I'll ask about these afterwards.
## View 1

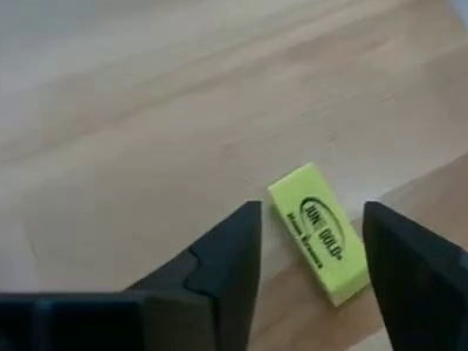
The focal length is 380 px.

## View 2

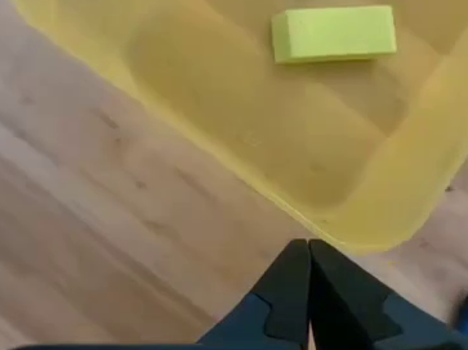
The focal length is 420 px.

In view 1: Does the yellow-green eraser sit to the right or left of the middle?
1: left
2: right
2
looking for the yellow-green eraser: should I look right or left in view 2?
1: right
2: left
1
